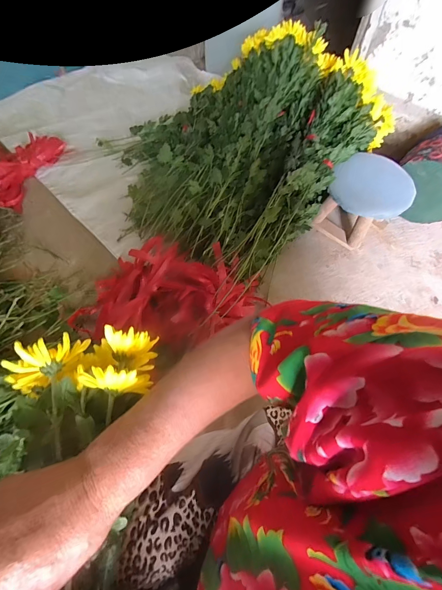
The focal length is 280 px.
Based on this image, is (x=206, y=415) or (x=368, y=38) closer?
(x=206, y=415)

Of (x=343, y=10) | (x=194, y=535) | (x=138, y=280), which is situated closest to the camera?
(x=194, y=535)

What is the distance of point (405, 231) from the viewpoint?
1049mm

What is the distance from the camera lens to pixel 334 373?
171 millimetres

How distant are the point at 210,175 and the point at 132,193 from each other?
291mm

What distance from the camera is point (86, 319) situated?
0.856 metres

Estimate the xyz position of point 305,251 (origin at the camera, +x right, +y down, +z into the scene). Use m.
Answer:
(0.305, -0.155, 0.993)

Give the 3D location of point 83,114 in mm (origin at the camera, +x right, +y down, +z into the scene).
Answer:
(-679, -887, 1361)

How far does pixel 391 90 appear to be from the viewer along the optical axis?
106.4 cm

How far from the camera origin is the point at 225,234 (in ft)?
2.810

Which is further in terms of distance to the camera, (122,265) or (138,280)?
(122,265)

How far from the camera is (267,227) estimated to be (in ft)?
2.743

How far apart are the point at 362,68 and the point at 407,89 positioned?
38.2 centimetres

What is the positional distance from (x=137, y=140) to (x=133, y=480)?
126.4cm

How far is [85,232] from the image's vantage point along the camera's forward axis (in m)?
1.004

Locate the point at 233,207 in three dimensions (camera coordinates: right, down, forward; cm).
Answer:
(3.8, -26.8, 84.8)

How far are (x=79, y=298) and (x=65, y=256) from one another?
0.181 meters

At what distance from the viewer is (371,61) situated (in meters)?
1.026

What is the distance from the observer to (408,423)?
124mm

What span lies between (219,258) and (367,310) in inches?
26.23

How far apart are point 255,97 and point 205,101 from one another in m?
0.374

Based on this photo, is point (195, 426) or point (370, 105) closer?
point (195, 426)

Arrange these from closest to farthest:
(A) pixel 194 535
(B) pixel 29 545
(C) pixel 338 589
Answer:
1. (C) pixel 338 589
2. (B) pixel 29 545
3. (A) pixel 194 535
